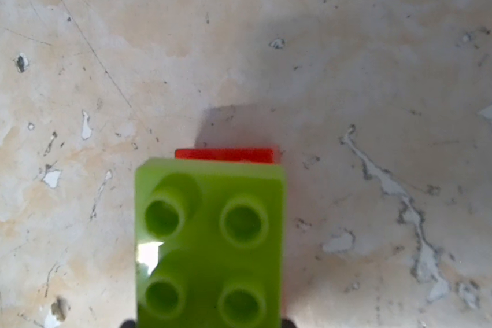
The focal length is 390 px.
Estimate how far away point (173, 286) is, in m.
0.073
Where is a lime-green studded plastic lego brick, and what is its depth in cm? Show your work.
Pixel: (207, 205)
Opposite edges: (137, 315), (279, 320)
Span in pixels = √((279 − 137)² + (320 − 315)²) = 142 px
True span ≈ 2.8 cm
Distance from the camera = focal length × true span / span in pixels = 390 × 2.8 / 142 = 7.7 cm
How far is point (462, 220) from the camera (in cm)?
12.0
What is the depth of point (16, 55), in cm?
15.9
